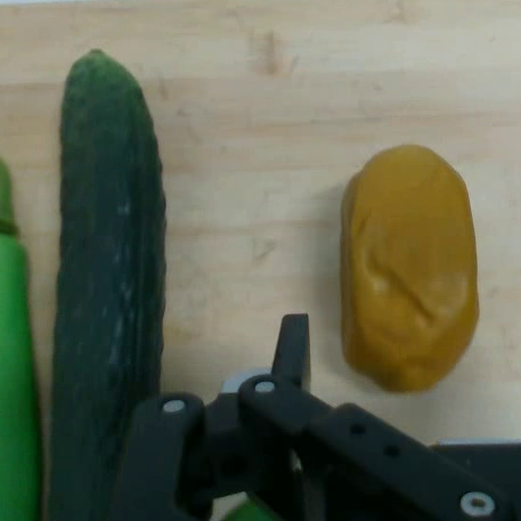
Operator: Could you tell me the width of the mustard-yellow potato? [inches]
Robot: 1.9 in
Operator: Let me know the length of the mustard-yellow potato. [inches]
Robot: 3.6 in
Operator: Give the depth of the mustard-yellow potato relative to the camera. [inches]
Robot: 9.3 in
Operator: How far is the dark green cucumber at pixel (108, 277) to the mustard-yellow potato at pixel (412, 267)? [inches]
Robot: 4.3 in
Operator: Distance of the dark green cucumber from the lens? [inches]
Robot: 9.9 in
